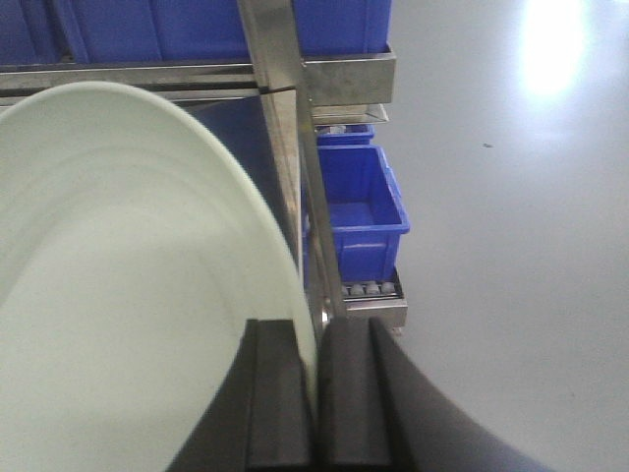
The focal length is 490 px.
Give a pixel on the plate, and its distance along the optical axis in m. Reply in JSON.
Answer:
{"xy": [119, 276], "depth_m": 0.165}

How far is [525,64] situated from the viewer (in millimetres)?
2374

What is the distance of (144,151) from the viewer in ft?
0.511

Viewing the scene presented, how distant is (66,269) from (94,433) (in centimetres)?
5.5

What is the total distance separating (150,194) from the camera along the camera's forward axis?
16.0cm

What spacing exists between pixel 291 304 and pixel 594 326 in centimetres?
133.4

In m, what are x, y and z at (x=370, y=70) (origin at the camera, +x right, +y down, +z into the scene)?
(0.080, -0.211, 0.689)

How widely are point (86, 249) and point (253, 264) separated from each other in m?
0.071

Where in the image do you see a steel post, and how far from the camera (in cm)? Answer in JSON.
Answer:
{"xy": [269, 59], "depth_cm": 62.9}

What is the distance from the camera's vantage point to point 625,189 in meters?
1.599

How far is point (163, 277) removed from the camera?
0.158 metres

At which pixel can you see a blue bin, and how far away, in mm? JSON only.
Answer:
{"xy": [359, 211], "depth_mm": 1357}

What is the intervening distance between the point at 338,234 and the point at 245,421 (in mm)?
953

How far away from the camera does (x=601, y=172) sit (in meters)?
1.670

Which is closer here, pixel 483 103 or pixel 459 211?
pixel 459 211

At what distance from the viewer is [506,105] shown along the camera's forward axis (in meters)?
2.083

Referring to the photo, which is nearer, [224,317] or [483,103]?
[224,317]

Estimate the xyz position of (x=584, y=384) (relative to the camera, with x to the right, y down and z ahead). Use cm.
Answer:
(61.1, 37.2, 110.9)

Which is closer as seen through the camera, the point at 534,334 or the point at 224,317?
the point at 224,317

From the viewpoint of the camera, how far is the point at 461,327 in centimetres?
126.2
